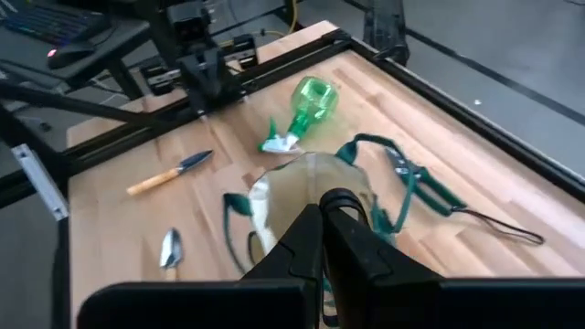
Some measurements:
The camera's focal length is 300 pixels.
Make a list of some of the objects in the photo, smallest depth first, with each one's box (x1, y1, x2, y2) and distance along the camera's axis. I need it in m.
green spray bottle: [259, 77, 338, 154]; 0.576 m
black computer mouse: [48, 42, 96, 69]; 0.820 m
black keyboard: [4, 4, 111, 47]; 0.947 m

